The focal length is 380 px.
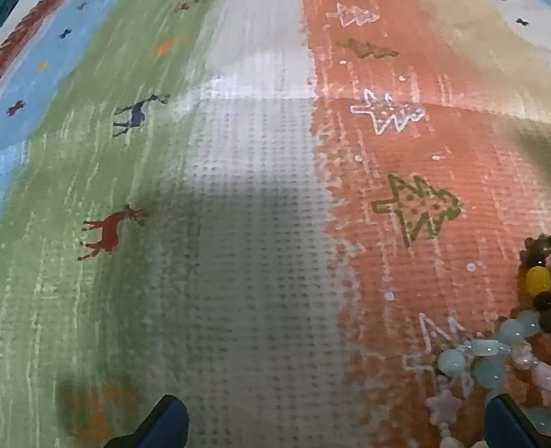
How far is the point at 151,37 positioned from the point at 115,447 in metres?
0.28

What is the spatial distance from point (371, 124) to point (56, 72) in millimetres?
256

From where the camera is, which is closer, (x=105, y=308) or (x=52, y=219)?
(x=105, y=308)

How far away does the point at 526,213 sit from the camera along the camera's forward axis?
0.16 meters

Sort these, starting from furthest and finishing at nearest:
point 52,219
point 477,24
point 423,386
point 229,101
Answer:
1. point 477,24
2. point 229,101
3. point 52,219
4. point 423,386

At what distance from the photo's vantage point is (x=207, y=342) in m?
0.14

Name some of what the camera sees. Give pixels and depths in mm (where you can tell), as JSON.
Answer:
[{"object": "pale blue bracelet", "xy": [499, 376]}, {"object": "striped cloth", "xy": [270, 261], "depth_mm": 153}]

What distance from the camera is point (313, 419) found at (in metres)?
0.12

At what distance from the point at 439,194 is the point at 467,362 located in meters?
0.08

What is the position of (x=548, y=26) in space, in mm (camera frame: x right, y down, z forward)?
(284, -245, 296)

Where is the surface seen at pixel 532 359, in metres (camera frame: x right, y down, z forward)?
(0.099, 0.049, 0.112)

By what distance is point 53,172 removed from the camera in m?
0.19

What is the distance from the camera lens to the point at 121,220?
16.8cm

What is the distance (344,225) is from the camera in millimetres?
160

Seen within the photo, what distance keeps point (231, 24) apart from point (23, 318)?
24.0 cm

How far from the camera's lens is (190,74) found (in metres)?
0.23

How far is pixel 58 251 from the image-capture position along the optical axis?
16.2 centimetres
